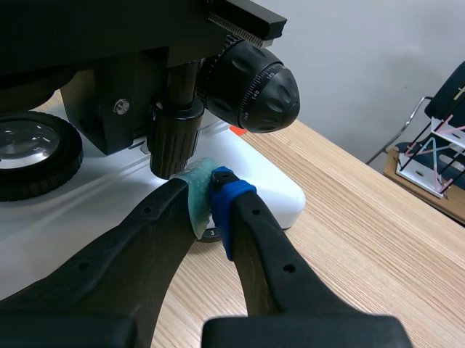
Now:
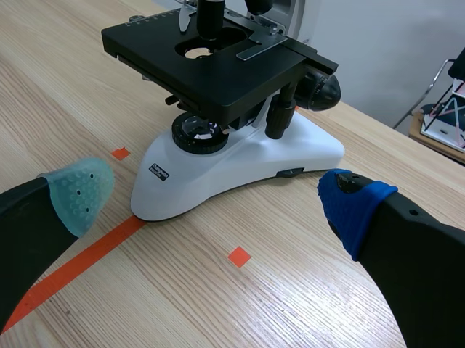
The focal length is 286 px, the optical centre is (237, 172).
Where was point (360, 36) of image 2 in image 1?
[335, 64]
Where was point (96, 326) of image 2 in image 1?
out of view
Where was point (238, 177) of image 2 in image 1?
hidden
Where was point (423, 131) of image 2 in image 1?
[399, 171]
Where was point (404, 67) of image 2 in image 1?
[379, 100]
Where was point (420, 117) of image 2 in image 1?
[395, 155]
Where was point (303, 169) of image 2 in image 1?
hidden
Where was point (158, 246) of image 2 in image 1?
out of view
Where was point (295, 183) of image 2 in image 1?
[220, 250]
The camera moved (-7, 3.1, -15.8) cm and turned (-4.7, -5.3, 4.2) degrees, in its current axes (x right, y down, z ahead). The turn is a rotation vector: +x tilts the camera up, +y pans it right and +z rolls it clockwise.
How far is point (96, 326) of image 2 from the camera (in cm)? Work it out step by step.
Match in image 1: out of view, so can't triangulate
Estimated depth: about 25.4 cm
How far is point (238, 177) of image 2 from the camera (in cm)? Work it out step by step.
Match in image 1: hidden, so can't triangulate
Estimated depth: about 35.1 cm
